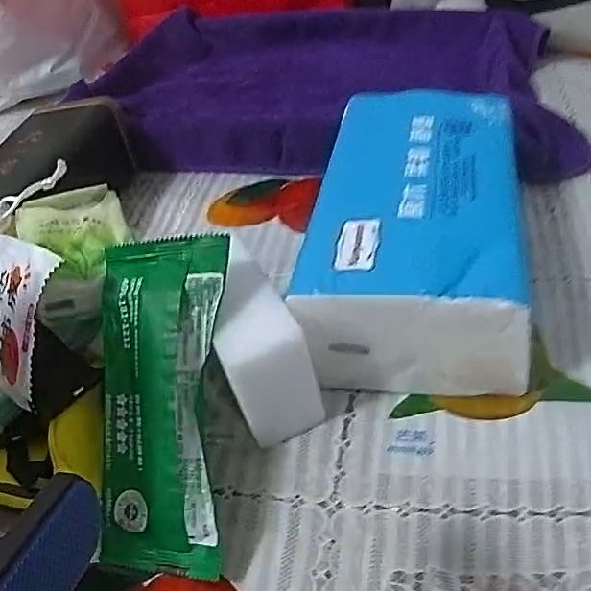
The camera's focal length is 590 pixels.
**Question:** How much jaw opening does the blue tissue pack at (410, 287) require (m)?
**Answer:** Looks like 0.084m.

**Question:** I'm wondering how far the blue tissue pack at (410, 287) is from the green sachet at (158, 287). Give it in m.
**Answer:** Somewhere around 0.092m.

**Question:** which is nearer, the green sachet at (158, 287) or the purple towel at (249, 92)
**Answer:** It's the green sachet.

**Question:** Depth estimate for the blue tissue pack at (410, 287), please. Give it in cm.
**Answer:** Roughly 20.4cm.

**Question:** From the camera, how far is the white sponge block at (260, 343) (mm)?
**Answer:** About 201mm from the camera.

